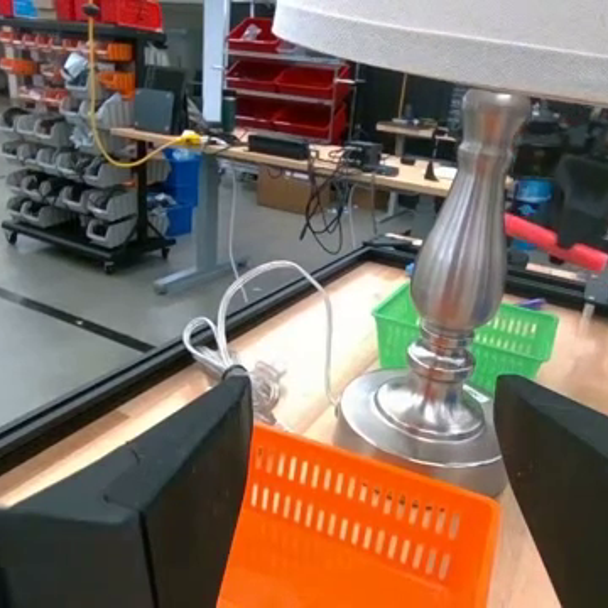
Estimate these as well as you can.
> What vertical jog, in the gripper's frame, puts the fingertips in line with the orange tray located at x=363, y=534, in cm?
Down: 16.0 cm
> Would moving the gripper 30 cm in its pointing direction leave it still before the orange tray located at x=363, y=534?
No
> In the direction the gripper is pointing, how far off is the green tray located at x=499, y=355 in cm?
Roughly 30.7 cm
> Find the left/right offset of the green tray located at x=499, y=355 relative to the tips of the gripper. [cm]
Right: 12.7 cm
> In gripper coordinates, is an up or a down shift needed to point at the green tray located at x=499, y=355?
Down
